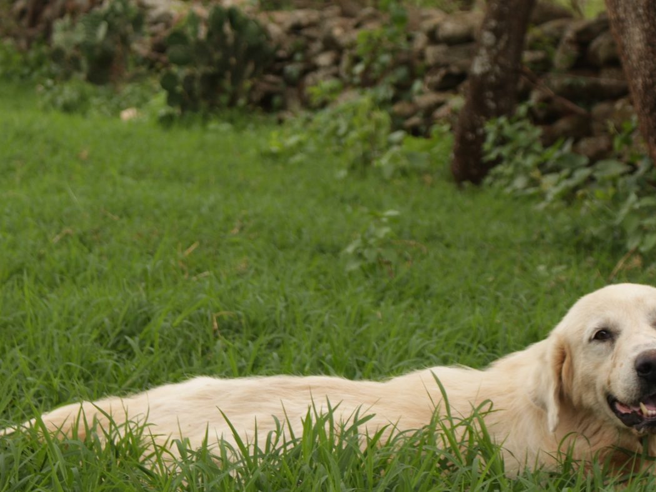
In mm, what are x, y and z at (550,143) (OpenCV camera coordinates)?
(2022, -932, 7952)

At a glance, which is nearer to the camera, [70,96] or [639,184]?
[639,184]

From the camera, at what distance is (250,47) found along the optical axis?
37.2 feet

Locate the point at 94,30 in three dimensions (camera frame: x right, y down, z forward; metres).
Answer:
(-3.61, -3.33, 13.33)

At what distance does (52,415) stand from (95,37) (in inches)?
449

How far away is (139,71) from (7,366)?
36.8 feet

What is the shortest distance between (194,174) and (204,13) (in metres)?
7.29

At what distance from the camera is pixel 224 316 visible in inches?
155

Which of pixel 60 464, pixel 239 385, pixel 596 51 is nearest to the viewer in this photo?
pixel 60 464

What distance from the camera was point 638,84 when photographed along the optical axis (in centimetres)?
548

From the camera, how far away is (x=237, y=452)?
2497mm

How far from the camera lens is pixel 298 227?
5.66m

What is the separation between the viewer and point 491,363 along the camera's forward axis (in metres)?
3.23

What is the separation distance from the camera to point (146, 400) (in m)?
2.85

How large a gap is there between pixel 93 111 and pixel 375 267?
7797 millimetres

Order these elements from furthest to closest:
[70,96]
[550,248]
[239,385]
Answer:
1. [70,96]
2. [550,248]
3. [239,385]

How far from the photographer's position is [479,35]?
7.49 meters

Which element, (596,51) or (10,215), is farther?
(596,51)

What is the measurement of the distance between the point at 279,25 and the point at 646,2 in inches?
314

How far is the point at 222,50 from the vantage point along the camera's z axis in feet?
36.6

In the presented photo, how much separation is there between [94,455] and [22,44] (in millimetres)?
16339

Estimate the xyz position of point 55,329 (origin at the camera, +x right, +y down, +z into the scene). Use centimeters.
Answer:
(-114, 35, 360)

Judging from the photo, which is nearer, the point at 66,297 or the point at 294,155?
the point at 66,297
